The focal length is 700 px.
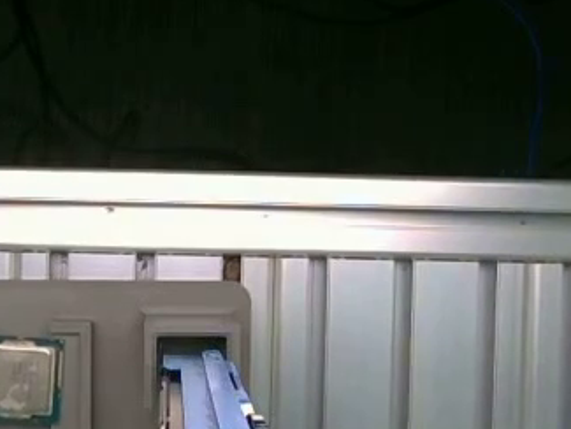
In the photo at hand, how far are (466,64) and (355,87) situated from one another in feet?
0.62

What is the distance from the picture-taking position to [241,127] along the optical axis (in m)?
1.15

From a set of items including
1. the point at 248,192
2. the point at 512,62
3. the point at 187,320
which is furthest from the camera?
the point at 512,62

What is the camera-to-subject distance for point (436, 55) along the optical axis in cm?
120.6

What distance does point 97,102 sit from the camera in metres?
1.11

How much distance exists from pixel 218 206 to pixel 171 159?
2.709 ft

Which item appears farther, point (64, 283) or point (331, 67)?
point (331, 67)

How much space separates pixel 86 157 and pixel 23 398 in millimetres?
864

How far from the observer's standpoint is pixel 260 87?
3.789 ft

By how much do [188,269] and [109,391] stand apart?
6.5cm

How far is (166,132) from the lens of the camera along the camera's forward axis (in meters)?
1.13

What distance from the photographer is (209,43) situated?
1141 mm

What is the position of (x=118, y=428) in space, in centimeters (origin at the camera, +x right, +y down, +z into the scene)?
(-7.5, 9.6, 30.2)

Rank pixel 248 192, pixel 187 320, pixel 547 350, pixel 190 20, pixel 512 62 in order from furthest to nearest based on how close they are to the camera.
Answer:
pixel 512 62, pixel 190 20, pixel 547 350, pixel 248 192, pixel 187 320

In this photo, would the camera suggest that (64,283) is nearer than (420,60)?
Yes

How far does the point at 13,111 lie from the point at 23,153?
0.07 meters

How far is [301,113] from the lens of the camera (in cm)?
116.6

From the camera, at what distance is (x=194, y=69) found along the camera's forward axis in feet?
3.73

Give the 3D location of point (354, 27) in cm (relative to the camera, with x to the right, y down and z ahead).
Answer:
(10.9, -30.8, 118.2)

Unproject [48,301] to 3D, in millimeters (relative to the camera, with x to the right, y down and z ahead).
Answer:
(-106, 39, 298)

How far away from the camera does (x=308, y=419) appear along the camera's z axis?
1.067 feet

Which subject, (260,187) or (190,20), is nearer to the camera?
(260,187)

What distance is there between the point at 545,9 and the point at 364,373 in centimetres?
107.0
